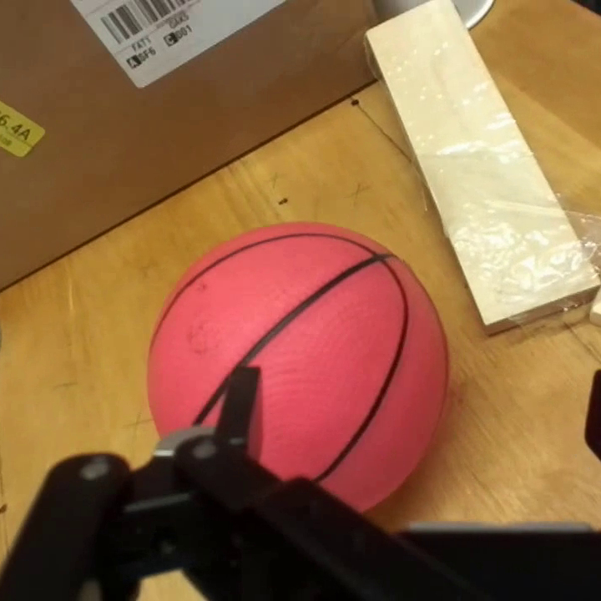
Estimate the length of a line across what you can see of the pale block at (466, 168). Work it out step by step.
Physical span: about 5.2 cm
Edges: (427, 185), (525, 143)
Span in the image = sqrt((525 - 427)^2 + (185 - 143)^2) = 107 px
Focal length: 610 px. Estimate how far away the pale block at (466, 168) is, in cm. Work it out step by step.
Distance = focal length * physical span / span in the image = 610 * 5.2 / 107 = 29.6 cm
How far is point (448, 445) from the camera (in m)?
0.270
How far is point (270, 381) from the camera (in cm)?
18.4
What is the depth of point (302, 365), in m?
0.186
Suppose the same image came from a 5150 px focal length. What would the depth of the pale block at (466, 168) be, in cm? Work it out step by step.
Distance = focal length * physical span / span in the image = 5150 * 5.2 / 107 = 250.3 cm
